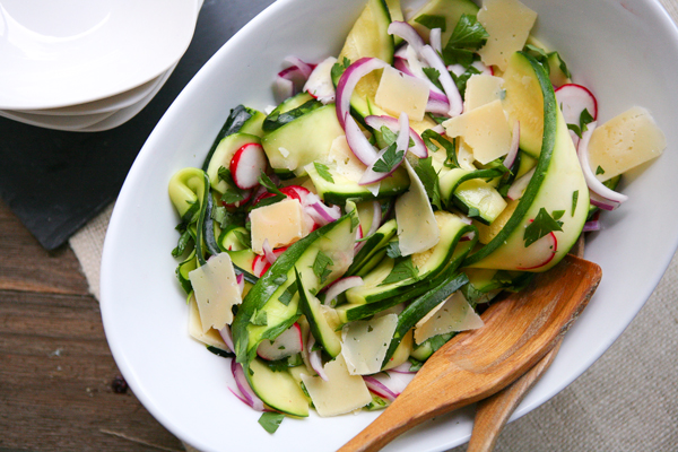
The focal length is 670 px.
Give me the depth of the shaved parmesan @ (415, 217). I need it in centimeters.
About 43.7cm from the camera.

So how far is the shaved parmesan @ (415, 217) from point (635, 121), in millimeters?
Roughly 163mm.

